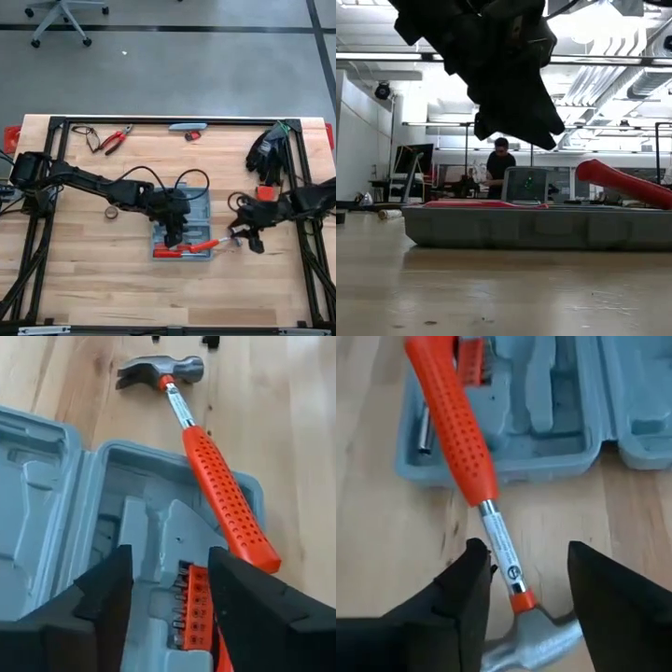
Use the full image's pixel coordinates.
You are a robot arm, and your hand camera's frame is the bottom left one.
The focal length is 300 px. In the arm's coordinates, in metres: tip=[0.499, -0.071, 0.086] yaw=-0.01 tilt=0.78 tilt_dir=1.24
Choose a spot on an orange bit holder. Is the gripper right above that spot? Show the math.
Orange bit holder: at (193, 611)
Going straight down, the gripper lands at: (118, 587)
Gap right in the image: about 0.041 m
Gap up in the image: about -0.015 m
Image right, in the arm's axes = (cos(yaw), sin(yaw)) = (cos(-0.01), sin(-0.01)) = (1.000, -0.010)
Image up, in the arm's axes = (-sin(yaw), cos(yaw)) = (0.010, 1.000)
Move = gap right * image right + gap up * image up = 0.041 * (1.000, -0.010) + (-0.015) * (0.010, 1.000) = (0.041, -0.015) m
New position = tip + move = (0.499, -0.071) + (0.041, -0.015) = (0.540, -0.086) m
Length of the move = sqrt(0.041^2 + (-0.015)^2) = 0.044 m
Lined up (within 0.02 m)? 0.044 >= 0.02, so no
